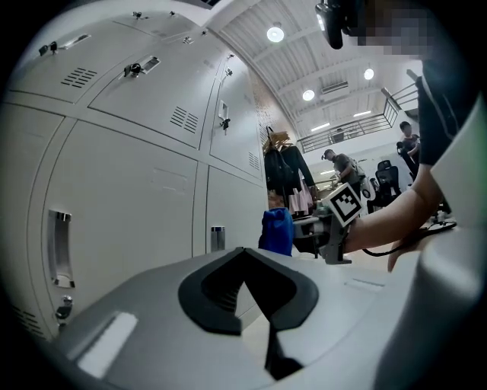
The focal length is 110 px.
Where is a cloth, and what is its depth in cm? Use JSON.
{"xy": [275, 232], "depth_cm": 20.3}
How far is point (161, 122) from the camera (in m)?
0.189
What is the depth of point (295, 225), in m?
0.220
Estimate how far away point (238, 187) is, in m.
0.345
